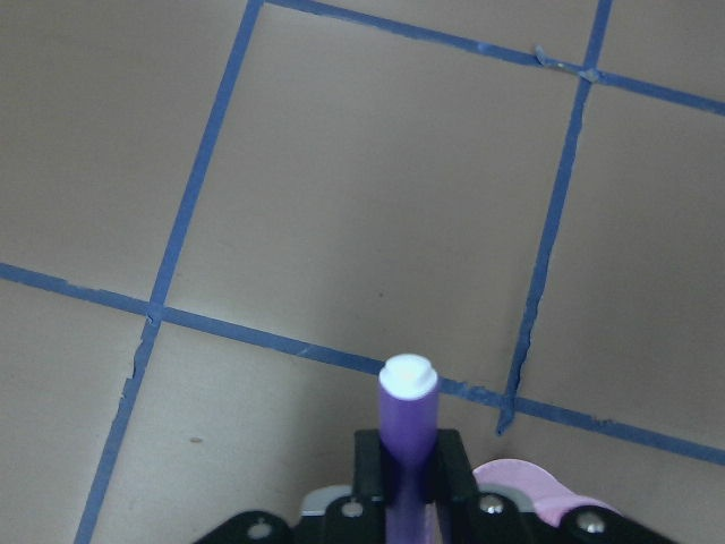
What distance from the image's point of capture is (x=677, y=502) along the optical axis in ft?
1.101

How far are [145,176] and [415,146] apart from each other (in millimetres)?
187

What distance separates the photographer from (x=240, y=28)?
37.7 centimetres

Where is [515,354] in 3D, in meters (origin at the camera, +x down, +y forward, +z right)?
(0.053, 0.347, 0.099)

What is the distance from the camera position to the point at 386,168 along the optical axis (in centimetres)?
36.4

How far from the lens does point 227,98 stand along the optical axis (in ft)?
1.213

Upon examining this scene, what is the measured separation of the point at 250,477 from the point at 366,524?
0.828 feet

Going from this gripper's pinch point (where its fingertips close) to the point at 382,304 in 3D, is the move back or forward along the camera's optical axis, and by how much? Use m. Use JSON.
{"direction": "forward", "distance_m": 0.191}

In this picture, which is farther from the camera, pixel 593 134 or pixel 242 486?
pixel 593 134

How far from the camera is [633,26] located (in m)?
0.379

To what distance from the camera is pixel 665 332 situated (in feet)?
1.149

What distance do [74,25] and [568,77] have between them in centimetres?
35.6

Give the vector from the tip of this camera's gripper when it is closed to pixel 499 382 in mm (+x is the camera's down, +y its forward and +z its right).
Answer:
(14, 185, 75)

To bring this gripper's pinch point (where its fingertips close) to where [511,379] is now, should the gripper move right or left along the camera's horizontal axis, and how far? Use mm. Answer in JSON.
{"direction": "right", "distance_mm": 83}

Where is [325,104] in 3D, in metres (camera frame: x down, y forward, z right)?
(-0.119, 0.370, -0.028)

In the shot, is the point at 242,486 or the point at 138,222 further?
the point at 138,222

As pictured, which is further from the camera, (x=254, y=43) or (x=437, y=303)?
(x=254, y=43)

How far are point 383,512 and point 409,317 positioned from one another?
23.1 cm

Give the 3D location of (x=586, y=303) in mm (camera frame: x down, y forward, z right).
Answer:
(20, 352, 148)

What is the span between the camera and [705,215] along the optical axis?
1.184ft

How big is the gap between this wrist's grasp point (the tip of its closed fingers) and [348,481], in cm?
19.3

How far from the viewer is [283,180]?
36.2cm

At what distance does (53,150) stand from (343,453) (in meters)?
0.287

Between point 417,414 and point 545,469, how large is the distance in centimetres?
24.7

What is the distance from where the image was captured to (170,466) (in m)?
0.337
